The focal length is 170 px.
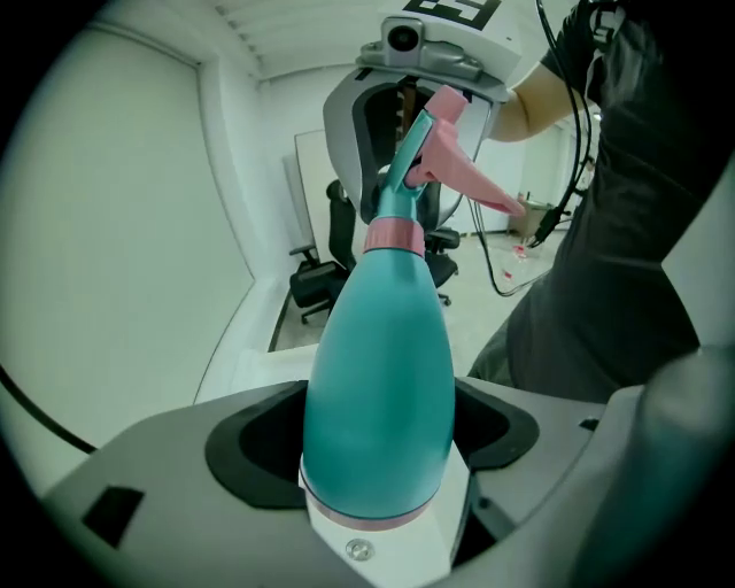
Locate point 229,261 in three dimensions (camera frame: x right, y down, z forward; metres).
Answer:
(-1.267, -0.295, 1.266)

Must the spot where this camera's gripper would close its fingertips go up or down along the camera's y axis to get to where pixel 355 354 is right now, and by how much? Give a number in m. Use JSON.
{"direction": "up", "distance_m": 0.027}

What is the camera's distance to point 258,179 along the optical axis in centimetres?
145.8

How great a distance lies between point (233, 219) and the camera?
1.31 metres

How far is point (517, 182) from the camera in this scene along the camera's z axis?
2.26 meters

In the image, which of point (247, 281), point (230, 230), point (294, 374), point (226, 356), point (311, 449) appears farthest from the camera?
point (247, 281)

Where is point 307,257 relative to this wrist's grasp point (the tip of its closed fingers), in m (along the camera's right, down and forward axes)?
(-0.642, -0.410, 1.493)

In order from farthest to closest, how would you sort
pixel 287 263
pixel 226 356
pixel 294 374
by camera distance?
pixel 287 263, pixel 226 356, pixel 294 374

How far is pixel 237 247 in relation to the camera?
4.578 ft

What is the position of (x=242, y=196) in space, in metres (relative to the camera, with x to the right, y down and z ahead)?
(-1.161, -0.875, 1.222)

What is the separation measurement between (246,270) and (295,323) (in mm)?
753

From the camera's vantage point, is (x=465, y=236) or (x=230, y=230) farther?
(x=465, y=236)

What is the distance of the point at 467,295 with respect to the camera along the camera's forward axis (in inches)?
70.40

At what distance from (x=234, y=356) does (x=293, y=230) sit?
195.3 centimetres

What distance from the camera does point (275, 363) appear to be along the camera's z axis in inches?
16.57

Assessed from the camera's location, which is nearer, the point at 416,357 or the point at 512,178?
the point at 416,357

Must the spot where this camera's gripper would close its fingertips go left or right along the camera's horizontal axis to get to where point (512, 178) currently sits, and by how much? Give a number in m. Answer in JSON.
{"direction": "right", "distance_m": 2.456}

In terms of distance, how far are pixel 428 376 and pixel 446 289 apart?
6.500 feet

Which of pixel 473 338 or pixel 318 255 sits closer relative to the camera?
pixel 473 338

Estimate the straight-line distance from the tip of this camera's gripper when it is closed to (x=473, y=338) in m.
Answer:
1.60

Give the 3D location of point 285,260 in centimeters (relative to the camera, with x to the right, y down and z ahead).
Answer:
(-112.1, -44.3, 207.2)

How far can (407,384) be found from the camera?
0.215ft

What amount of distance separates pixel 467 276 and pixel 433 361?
2.30m

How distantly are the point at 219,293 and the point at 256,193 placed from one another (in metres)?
1.08

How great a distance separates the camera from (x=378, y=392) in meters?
0.06

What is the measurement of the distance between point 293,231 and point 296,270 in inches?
23.04

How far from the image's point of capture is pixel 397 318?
0.260ft
